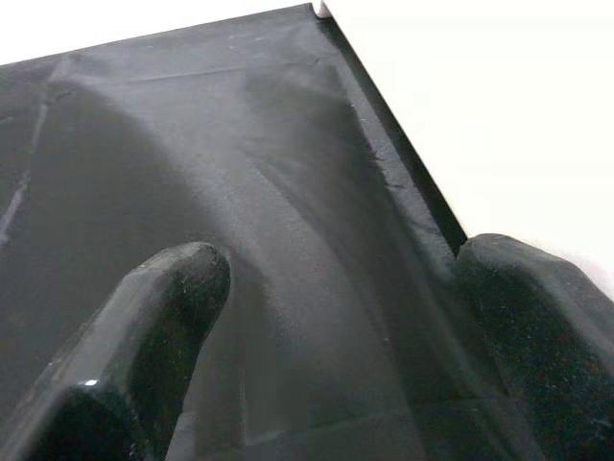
Query: How far does the camera sit from the black sheet at 241,192? Tell me briefly.
Result: About 21.7 centimeters from the camera.
Query: Camera-to-spot at pixel 252,446 range? Tell me briefly.
Result: It's 12.4 centimeters away.
Query: What's the distance from my viewpoint to the spot at pixel 252,428? Tell me briefly.
Result: I'd say 12.8 centimeters.
Query: What's the depth to the spot at pixel 408,287? Tell me briefly.
Result: Close to 15.9 centimeters.
Query: What's the distance from my viewpoint to the spot at pixel 592,306? Tell me briefly.
Result: About 6.3 centimeters.
Query: I'd like the distance from the camera to the spot at pixel 235,181. Tell me briefly.
Result: Depth: 22.4 centimeters.
Query: Can you measure the black sheet at 241,192 to the spot at pixel 319,250? Tell me briefly.
Result: Best guess: 6.4 centimeters.
Query: Which is nearest the camera out of the spot at pixel 319,250 and the spot at pixel 397,409? Tell me briefly.
Result: The spot at pixel 397,409, it seems.
